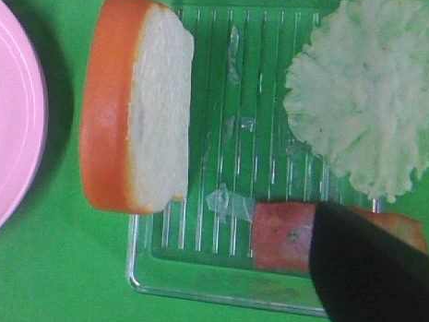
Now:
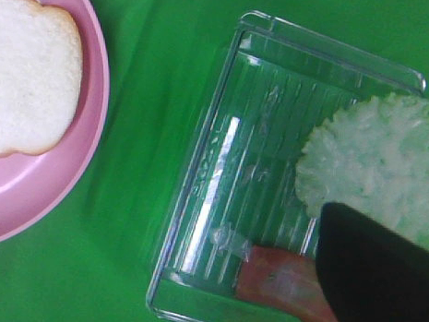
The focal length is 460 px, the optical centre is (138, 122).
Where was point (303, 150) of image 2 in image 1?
[286, 85]
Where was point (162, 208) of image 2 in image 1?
hidden
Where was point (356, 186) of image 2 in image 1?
[348, 104]
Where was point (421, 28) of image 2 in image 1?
out of view
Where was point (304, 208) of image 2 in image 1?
[309, 149]
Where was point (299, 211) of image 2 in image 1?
[305, 154]
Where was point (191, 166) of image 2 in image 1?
hidden
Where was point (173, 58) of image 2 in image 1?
hidden
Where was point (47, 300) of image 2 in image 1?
[56, 303]
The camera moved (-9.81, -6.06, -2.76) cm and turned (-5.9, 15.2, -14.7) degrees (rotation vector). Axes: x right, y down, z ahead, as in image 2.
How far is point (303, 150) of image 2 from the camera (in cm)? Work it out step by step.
In image 1: (286, 85)
Lens distortion: small
Without the rotation = (286, 85) rotated by (5.9, -15.2, 14.7) degrees = (171, 62)
Shift in x = 171 - 303 = -132 px
Pixels from centre = 171 - 138 = 33 px
Depth = (focal length * move right - pixels from centre * move ahead) / shift = (460 * (-9.81) - 33 * (-2.76)) / (-132) = (-4512.6 - (-91.08)) / (-132) = -4421.52 / (-132) = 33.5 cm
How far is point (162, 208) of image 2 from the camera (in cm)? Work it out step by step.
In image 1: hidden, so can't triangulate
Estimated depth: about 32.8 cm
